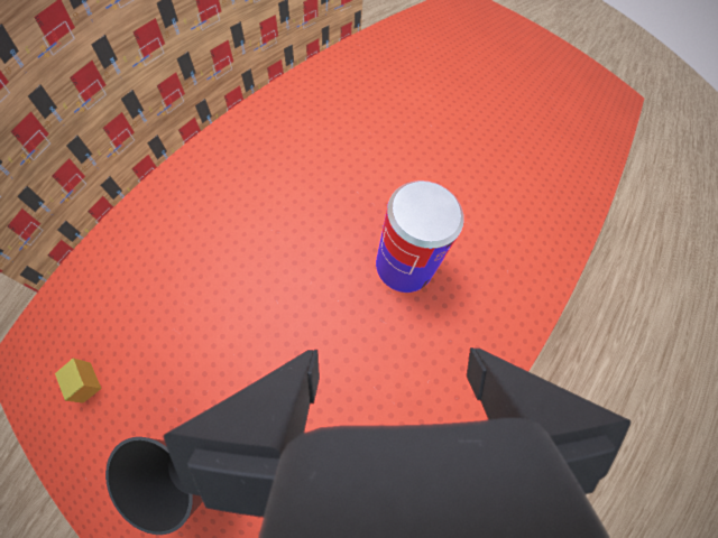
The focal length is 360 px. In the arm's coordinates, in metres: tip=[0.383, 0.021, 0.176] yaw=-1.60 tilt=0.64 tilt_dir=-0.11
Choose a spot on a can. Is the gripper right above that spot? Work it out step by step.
Can: at (417, 234)
Going straight down, the gripper lands at: (360, 392)
Error right in the image ≈ 0.040 m
Error up in the image ≈ 0.115 m
Image right, in the arm's axes = (cos(yaw), sin(yaw)) = (cos(-1.60), sin(-1.60)) = (-0.029, -1.000)
Image up, in the arm's axes = (-sin(yaw), cos(yaw)) = (1.000, -0.029)
Move = error right × image right + error up × image up = 0.040 × (-0.029, -1.000) + 0.115 × (1.000, -0.029) = (0.114, -0.043) m
New position = tip + move = (0.383, 0.021) + (0.114, -0.043) = (0.497, -0.022) m
Distance to move = √(0.114² + (-0.043)²) = 0.122 m
Lined up (within 0.02 m)? 0.122 ≥ 0.02, so no
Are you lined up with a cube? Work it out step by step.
Cube: at (77, 381)
Going straight down, the gripper lands at: (360, 392)
Error right in the image ≈ -0.313 m
Error up in the image ≈ -0.021 m (measured in the arm's xy plane; from this camera angle, the point appears above the landing spot)
Image right, in the arm's axes = (cos(yaw), sin(yaw)) = (cos(-1.60), sin(-1.60)) = (-0.029, -1.000)
Image up, in the arm's axes = (-sin(yaw), cos(yaw)) = (1.000, -0.029)
Move = error right × image right + error up × image up = -0.313 × (-0.029, -1.000) + (-0.021) × (1.000, -0.029) = (-0.012, 0.314) m
New position = tip + move = (0.383, 0.021) + (-0.012, 0.314) = (0.371, 0.335) m
Distance to move = √((-0.012)² + 0.314²) = 0.314 m
Lined up (within 0.02 m)? 0.314 ≥ 0.02, so no
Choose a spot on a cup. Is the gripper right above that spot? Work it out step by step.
Cup: at (148, 487)
Going straight down, the gripper lands at: (360, 392)
Error right in the image ≈ -0.205 m
Error up in the image ≈ -0.114 m
Image right, in the arm's axes = (cos(yaw), sin(yaw)) = (cos(-1.60), sin(-1.60)) = (-0.029, -1.000)
Image up, in the arm's axes = (-sin(yaw), cos(yaw)) = (1.000, -0.029)
Move = error right × image right + error up × image up = -0.205 × (-0.029, -1.000) + (-0.114) × (1.000, -0.029) = (-0.108, 0.208) m
New position = tip + move = (0.383, 0.021) + (-0.108, 0.208) = (0.275, 0.229) m
Distance to move = √((-0.108)² + 0.208²) = 0.234 m
Lined up (within 0.02 m)? 0.234 ≥ 0.02, so no
